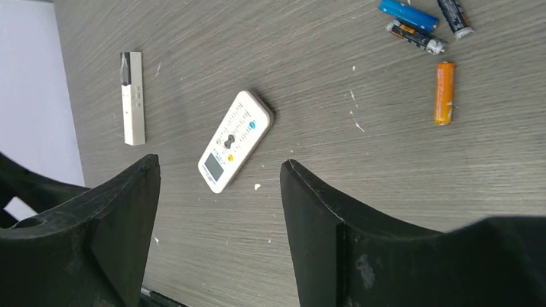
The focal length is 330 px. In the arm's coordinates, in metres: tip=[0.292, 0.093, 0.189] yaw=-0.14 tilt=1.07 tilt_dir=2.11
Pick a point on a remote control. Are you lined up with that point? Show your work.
Remote control: pixel (245, 122)
Spot straight below the gripper: (387, 128)
Offset right in the image ≈ -0.134 m
Offset up in the image ≈ -0.007 m
Image right, in the arm's axes = (cos(yaw), sin(yaw)) = (cos(-0.14), sin(-0.14)) = (0.990, -0.140)
Image up, in the arm's axes = (-sin(yaw), cos(yaw)) = (0.140, 0.990)
Move = offset right × image right + offset up × image up = -0.134 × (0.990, -0.140) + (-0.007) × (0.140, 0.990) = (-0.134, 0.012) m
Target = tip + move = (0.292, 0.093) + (-0.134, 0.012) = (0.158, 0.105) m
Length of the move = √((-0.134)² + 0.012²) = 0.135 m
Lined up (within 0.02 m)? 0.135 ≥ 0.02, so no
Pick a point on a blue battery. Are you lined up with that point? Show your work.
Blue battery: pixel (421, 20)
Spot straight below the gripper: (387, 128)
Offset right in the image ≈ 0.024 m
Offset up in the image ≈ 0.080 m
Image right, in the arm's axes = (cos(yaw), sin(yaw)) = (cos(-0.14), sin(-0.14)) = (0.990, -0.140)
Image up, in the arm's axes = (-sin(yaw), cos(yaw)) = (0.140, 0.990)
Move = offset right × image right + offset up × image up = 0.024 × (0.990, -0.140) + 0.080 × (0.140, 0.990) = (0.035, 0.076) m
Target = tip + move = (0.292, 0.093) + (0.035, 0.076) = (0.327, 0.169) m
Length of the move = √(0.035² + 0.076²) = 0.084 m
Lined up (within 0.02 m)? 0.084 ≥ 0.02, so no
